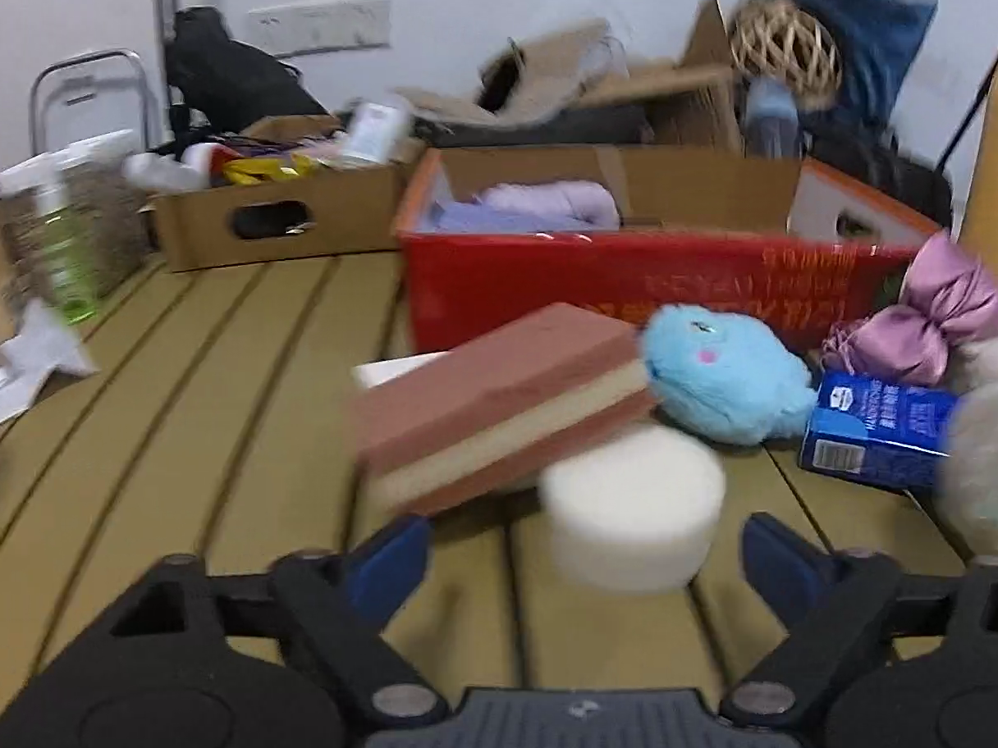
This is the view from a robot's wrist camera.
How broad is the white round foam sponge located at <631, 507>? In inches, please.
2 inches

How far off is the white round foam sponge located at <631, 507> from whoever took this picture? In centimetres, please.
19 centimetres

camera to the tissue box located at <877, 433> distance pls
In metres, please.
0.24 metres

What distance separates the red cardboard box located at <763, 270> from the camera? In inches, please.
12 inches

